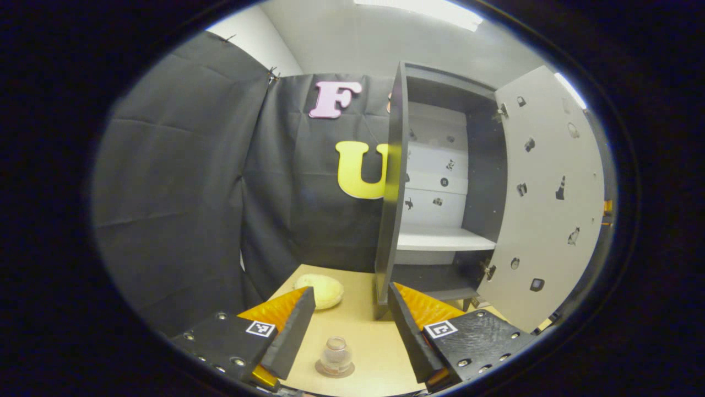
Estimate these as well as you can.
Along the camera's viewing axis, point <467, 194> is 0.671 m out.
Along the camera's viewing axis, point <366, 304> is 0.573 m out.
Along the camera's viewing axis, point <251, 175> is 0.821 m out.
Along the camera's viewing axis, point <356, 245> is 0.845 m out.
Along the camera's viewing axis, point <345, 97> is 0.832 m out.
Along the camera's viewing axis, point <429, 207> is 0.694 m out.
